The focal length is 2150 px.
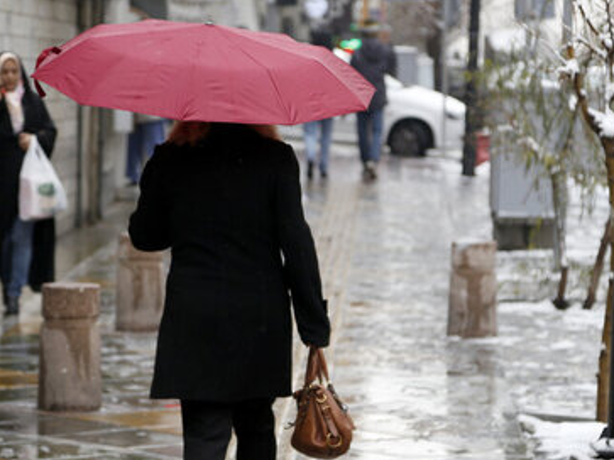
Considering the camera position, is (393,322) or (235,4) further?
(235,4)

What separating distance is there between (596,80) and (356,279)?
4.06m

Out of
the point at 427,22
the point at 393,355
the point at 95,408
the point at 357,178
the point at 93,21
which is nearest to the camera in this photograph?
the point at 95,408

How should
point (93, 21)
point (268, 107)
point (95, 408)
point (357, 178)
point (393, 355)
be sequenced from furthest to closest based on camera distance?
point (357, 178) > point (93, 21) > point (393, 355) > point (95, 408) > point (268, 107)

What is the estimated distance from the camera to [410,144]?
3796 centimetres

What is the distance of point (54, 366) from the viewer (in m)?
10.9

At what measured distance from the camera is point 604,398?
10449 mm

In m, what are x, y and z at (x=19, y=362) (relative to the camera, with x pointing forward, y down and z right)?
(12.71, 0.79, -1.71)

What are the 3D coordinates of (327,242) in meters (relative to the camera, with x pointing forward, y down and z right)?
(20.68, 0.12, 0.20)

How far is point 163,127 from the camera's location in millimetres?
25696

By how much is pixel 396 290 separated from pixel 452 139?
21216mm

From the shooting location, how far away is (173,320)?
7.10 metres

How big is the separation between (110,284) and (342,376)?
5.03 metres

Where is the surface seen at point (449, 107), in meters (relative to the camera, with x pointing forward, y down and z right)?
(38.14, -2.17, 2.52)

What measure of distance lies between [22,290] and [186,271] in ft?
30.9

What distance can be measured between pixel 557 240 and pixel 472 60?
14.0ft

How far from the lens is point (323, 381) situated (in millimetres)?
7177

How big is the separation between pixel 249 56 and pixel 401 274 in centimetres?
1121

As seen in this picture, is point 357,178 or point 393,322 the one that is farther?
point 357,178

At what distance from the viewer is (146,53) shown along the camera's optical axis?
23.1 feet

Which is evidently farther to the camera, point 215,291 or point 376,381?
point 376,381

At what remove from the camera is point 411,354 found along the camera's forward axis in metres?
13.3

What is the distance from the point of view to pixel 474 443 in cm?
1016
